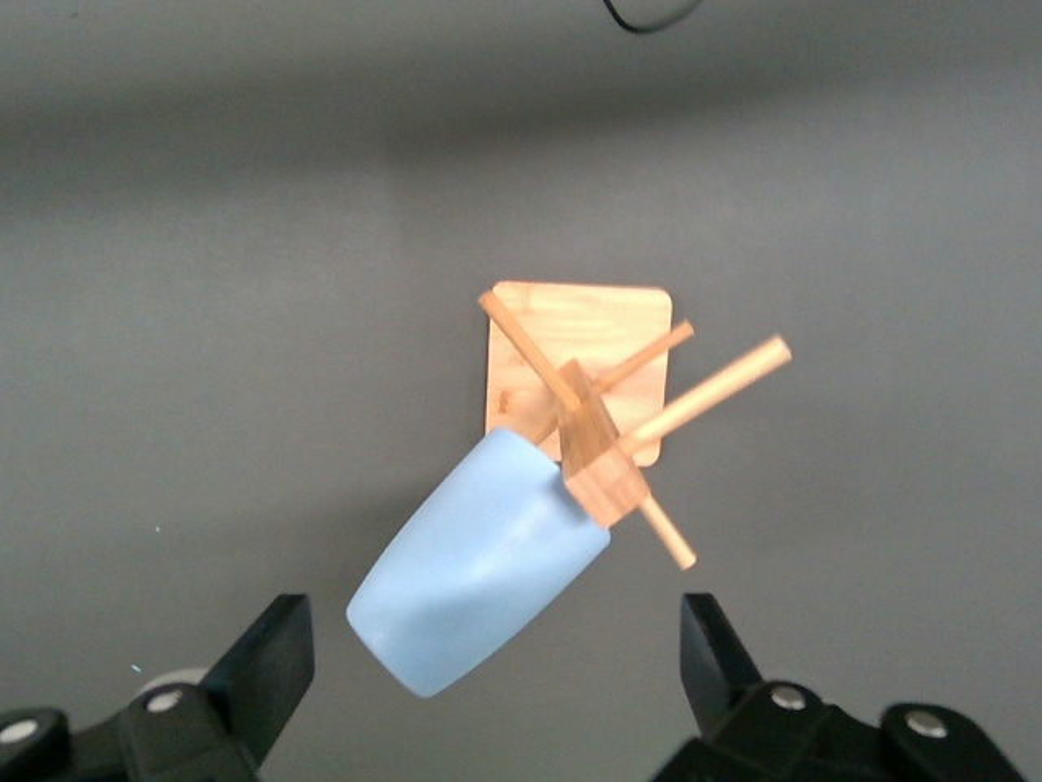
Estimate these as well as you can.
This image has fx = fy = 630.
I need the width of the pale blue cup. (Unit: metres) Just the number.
0.070
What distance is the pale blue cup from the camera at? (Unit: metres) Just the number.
0.267
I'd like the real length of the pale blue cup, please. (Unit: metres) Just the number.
0.112
